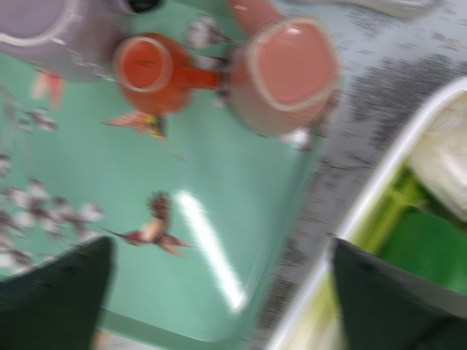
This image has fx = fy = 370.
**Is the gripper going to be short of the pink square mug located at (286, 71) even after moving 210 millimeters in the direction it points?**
No

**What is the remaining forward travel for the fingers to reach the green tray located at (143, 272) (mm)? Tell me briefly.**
The green tray located at (143, 272): 87 millimeters.

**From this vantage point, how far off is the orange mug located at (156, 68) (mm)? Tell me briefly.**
259 millimeters from the camera.

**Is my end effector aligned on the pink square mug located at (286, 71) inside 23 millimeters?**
No

